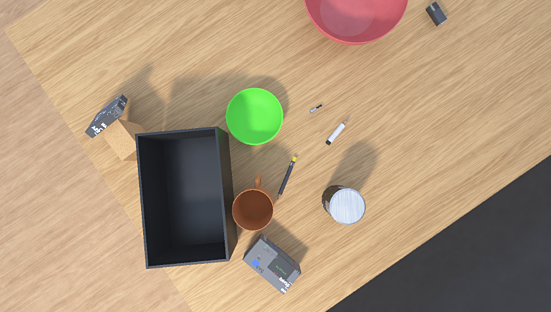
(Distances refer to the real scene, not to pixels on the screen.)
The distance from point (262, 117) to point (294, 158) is 12 centimeters.
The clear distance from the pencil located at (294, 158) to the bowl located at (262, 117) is 7 centimeters.
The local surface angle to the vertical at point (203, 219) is 90°.
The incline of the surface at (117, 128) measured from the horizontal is 0°.
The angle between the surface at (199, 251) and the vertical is 0°.
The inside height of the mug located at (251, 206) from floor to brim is 10 centimeters.
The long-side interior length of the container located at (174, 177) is 25 centimeters.
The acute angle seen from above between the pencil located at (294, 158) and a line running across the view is 68°.
